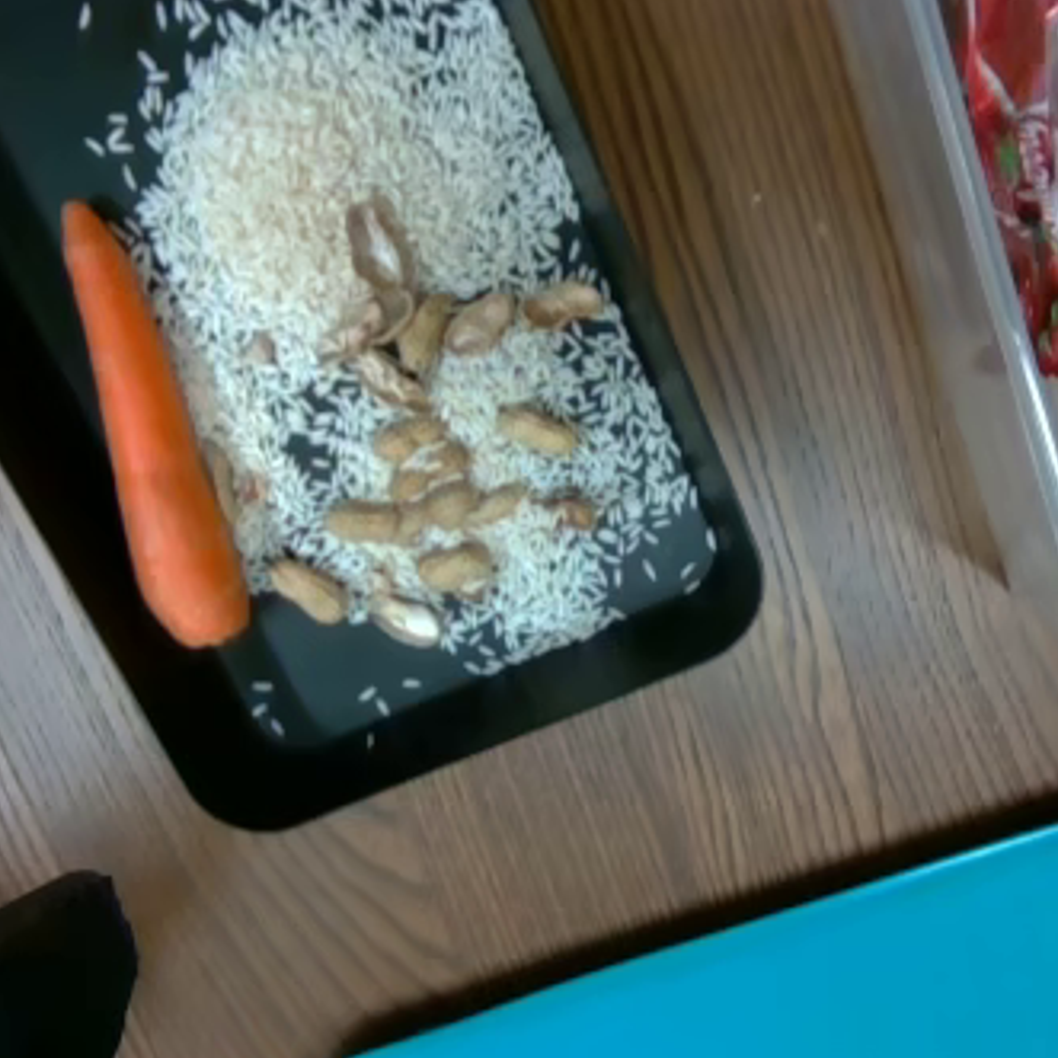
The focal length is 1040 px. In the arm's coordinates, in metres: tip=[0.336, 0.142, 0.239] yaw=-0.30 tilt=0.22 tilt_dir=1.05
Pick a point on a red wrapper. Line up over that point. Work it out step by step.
Red wrapper: pixel (989, 55)
Going straight down, the gripper lands at: (588, 492)
Offset right in the image ≈ 0.105 m
Offset up in the image ≈ 0.123 m
Image right, in the arm's axes = (cos(yaw), sin(yaw)) = (cos(-0.30), sin(-0.30)) = (0.955, -0.296)
Image up, in the arm's axes = (-sin(yaw), cos(yaw)) = (0.296, 0.955)
Move = offset right * image right + offset up * image up = 0.105 * (0.955, -0.296) + 0.123 * (0.296, 0.955) = (0.137, 0.086) m
Goal = tip + move = (0.336, 0.142) + (0.137, 0.086) = (0.473, 0.228) m
Length of the move = sqrt(0.137^2 + 0.086^2) = 0.162 m
Lined up already (within 0.02 m)? 0.162 >= 0.02, so no
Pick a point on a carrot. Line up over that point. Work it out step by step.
Carrot: pixel (180, 541)
Going straight down, the gripper lands at: (588, 492)
Offset right in the image ≈ -0.122 m
Offset up in the image ≈ -0.012 m
Image right, in the arm's axes = (cos(yaw), sin(yaw)) = (cos(-0.30), sin(-0.30)) = (0.955, -0.296)
Image up, in the arm's axes = (-sin(yaw), cos(yaw)) = (0.296, 0.955)
Move = offset right * image right + offset up * image up = -0.122 * (0.955, -0.296) + (-0.012) * (0.296, 0.955) = (-0.120, 0.025) m
Goal = tip + move = (0.336, 0.142) + (-0.120, 0.025) = (0.216, 0.167) m
Length of the move = sqrt((-0.120)^2 + 0.025^2) = 0.123 m
Lined up already (within 0.02 m)? 0.123 >= 0.02, so no
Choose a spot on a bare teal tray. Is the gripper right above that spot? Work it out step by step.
Bare teal tray: pixel (890, 1011)
Going straight down, the gripper lands at: (588, 492)
Offset right in the image ≈ 0.112 m
Offset up in the image ≈ -0.196 m
Image right, in the arm's axes = (cos(yaw), sin(yaw)) = (cos(-0.30), sin(-0.30)) = (0.955, -0.296)
Image up, in the arm's axes = (-sin(yaw), cos(yaw)) = (0.296, 0.955)
Move = offset right * image right + offset up * image up = 0.112 * (0.955, -0.296) + (-0.196) * (0.296, 0.955) = (0.049, -0.220) m
Goal = tip + move = (0.336, 0.142) + (0.049, -0.220) = (0.385, -0.078) m
Length of the move = sqrt(0.049^2 + (-0.220)^2) = 0.225 m
Lined up (within 0.02 m)? 0.225 >= 0.02, so no
